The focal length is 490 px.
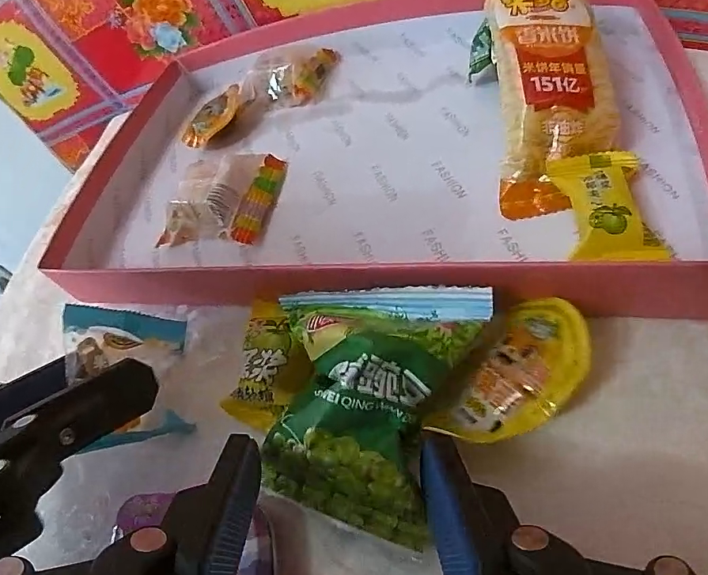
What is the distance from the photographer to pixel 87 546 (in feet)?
0.485

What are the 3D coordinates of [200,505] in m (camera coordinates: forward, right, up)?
(0.083, -0.029, -0.041)

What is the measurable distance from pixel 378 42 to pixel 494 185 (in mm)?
131

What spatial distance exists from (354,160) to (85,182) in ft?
0.481

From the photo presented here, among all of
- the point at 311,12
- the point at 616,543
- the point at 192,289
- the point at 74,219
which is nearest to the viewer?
the point at 616,543

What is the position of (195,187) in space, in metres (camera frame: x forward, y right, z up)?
(0.200, -0.068, 0.044)

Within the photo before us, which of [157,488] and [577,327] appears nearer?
[577,327]

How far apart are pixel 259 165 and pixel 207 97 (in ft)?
0.390

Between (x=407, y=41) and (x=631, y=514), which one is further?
(x=407, y=41)

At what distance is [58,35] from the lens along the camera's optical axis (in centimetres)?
28.0

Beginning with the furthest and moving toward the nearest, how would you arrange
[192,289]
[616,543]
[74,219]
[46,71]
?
[46,71]
[74,219]
[192,289]
[616,543]

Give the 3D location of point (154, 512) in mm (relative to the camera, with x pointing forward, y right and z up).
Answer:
(129, -61, -68)

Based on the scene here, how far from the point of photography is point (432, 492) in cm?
9.9

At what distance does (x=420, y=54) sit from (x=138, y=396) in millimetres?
210

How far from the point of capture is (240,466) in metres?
0.098

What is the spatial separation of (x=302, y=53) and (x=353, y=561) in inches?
9.31

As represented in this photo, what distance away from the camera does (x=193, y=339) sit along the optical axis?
0.599ft

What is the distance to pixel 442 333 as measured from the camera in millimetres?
117

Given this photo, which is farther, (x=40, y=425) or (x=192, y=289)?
(x=192, y=289)

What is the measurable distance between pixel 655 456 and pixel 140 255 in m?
0.229

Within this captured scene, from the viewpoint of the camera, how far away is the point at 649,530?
96mm

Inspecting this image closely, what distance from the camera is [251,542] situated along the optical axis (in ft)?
0.379

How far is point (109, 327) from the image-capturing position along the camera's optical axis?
166 millimetres
